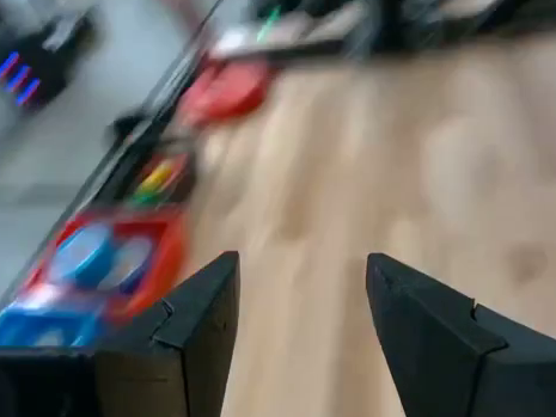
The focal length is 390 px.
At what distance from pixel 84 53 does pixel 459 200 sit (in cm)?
406.7

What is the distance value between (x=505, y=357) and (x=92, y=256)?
37.7cm

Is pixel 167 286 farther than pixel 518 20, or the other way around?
pixel 518 20

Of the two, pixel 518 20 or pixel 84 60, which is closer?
pixel 518 20

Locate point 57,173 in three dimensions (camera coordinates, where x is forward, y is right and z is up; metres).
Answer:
(2.330, -1.350, 0.213)

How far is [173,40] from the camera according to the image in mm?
3202

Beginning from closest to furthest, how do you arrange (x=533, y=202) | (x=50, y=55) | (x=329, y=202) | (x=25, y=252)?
(x=533, y=202)
(x=329, y=202)
(x=25, y=252)
(x=50, y=55)

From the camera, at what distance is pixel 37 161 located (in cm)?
250.1

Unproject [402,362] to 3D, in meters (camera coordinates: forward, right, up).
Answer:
(0.084, 0.027, -0.033)

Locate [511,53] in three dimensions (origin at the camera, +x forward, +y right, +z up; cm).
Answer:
(51.2, 30.6, 20.4)

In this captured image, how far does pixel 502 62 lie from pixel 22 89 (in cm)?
369.7

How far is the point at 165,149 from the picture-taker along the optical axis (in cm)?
54.7

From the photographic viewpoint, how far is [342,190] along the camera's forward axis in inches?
17.19

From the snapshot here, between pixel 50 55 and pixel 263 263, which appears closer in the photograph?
pixel 263 263

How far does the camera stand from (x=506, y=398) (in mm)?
53

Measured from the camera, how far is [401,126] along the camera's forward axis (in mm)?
477

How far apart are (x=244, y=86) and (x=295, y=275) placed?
0.344 metres

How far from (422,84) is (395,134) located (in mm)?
105

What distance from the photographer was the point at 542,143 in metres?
0.402

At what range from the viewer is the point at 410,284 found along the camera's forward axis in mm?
84

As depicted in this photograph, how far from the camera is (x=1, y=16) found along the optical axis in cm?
287.7

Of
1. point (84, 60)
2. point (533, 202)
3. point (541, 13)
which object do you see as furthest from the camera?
point (84, 60)

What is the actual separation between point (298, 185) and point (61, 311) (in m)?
0.280
